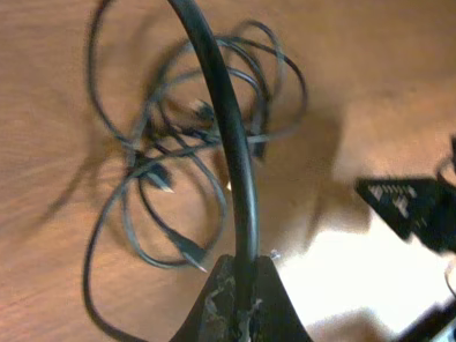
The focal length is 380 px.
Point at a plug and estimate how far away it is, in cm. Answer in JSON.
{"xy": [193, 252], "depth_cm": 38.3}
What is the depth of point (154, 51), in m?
0.399
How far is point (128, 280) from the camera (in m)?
0.350
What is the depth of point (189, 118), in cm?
40.5
